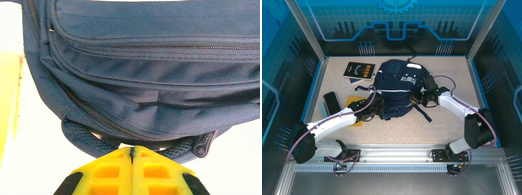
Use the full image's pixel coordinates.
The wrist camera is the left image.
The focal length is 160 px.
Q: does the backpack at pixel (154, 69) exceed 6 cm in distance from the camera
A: yes
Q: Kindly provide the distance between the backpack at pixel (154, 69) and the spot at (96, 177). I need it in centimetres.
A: 10.3 cm
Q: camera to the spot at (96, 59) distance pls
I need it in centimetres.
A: 14.9 cm
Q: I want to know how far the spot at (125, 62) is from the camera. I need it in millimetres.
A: 144 mm
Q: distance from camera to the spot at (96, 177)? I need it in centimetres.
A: 6.2 cm
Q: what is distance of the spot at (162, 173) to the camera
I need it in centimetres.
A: 7.0 cm
